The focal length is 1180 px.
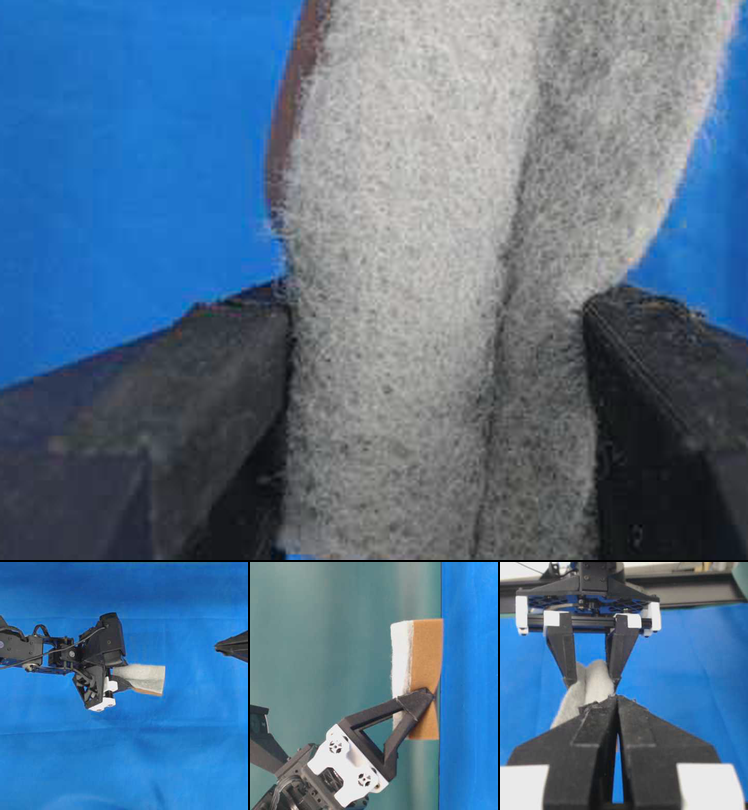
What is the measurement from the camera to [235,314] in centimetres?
13.5

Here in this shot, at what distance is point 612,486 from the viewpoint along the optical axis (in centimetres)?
13.6

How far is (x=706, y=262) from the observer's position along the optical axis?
0.920ft

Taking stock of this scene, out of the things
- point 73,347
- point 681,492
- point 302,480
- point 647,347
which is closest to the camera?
point 681,492

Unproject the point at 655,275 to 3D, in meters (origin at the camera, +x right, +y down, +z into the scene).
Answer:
(0.067, -0.001, 0.279)

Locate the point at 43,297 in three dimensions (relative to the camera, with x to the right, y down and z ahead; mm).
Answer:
(-74, 4, 269)

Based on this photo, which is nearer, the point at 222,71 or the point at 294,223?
the point at 294,223

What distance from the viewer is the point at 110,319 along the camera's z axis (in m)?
0.27

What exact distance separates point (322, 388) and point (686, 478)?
5.4 centimetres

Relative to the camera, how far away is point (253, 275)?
27.4cm

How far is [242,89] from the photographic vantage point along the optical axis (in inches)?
11.06

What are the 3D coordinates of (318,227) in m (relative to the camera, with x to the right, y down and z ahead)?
(-0.006, -0.006, 0.135)

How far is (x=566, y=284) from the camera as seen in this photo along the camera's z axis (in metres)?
0.14

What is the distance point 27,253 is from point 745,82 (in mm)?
177

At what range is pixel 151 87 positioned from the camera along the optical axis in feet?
0.92

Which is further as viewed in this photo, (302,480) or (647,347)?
(302,480)

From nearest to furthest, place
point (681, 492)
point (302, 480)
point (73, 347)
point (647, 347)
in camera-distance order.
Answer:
point (681, 492), point (647, 347), point (302, 480), point (73, 347)

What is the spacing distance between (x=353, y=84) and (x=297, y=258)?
0.02 metres

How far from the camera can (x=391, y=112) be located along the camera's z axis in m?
0.13

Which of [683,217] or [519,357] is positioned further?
[683,217]

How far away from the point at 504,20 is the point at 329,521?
0.210 ft

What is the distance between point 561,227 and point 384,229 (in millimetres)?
21

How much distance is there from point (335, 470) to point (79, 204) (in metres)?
0.15
